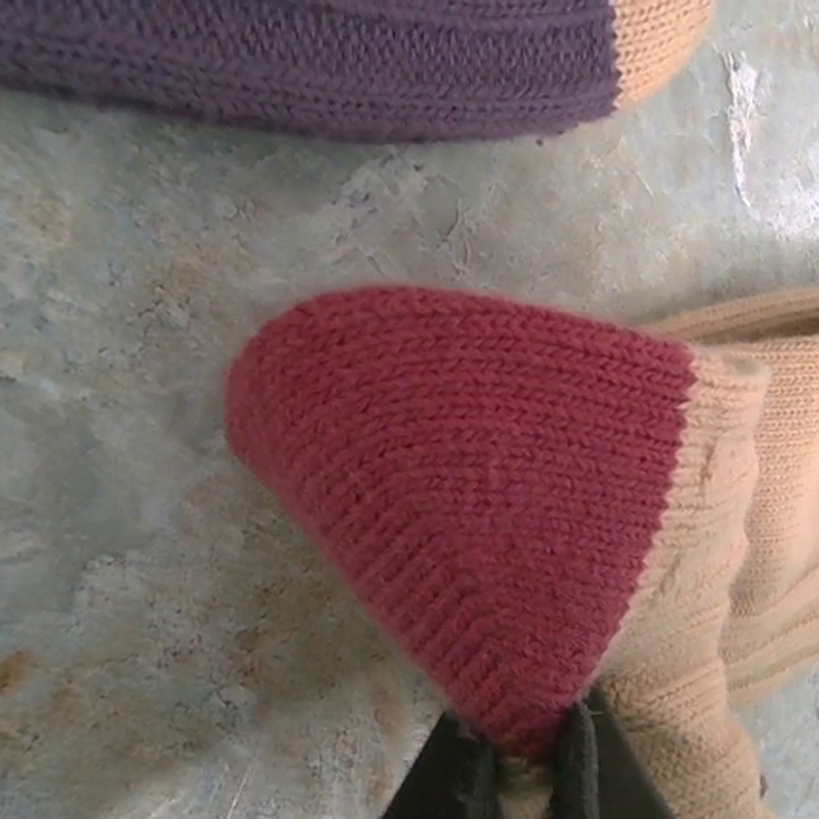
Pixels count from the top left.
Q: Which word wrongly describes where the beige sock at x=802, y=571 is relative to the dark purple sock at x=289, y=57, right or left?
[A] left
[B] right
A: [A]
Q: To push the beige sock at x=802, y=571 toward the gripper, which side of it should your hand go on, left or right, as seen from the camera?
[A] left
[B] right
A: [B]
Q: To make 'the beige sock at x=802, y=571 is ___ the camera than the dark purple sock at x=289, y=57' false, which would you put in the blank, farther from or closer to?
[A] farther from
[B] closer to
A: [B]
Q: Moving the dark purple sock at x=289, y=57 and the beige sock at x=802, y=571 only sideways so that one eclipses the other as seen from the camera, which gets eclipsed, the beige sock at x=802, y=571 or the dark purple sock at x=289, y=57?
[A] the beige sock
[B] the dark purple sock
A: [A]
